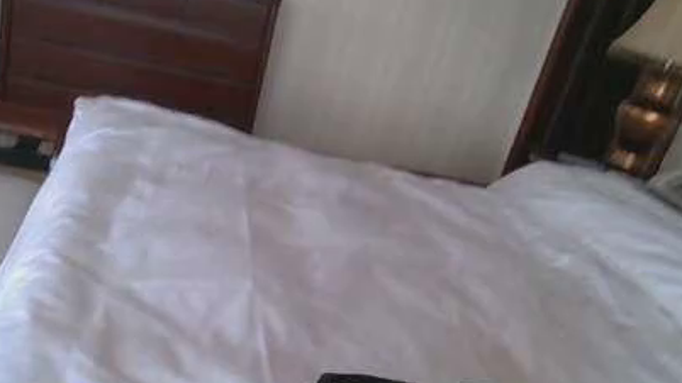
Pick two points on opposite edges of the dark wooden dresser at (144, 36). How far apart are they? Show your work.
Real size ≈ 113.7 cm
Opposite edges: (1, 15), (267, 55)
Apparent size = √((267 - 1)² + (55 - 15)²) = 269 px
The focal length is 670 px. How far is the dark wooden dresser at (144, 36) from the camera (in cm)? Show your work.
Depth = focal length · real size / apparent size = 670 · 113.7 / 269 = 283.2 cm
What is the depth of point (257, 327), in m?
0.824
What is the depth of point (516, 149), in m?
3.774
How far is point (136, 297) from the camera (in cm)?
84.5
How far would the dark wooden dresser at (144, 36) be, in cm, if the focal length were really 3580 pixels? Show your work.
Depth = focal length · real size / apparent size = 3580 · 113.7 / 269 = 1513.2 cm
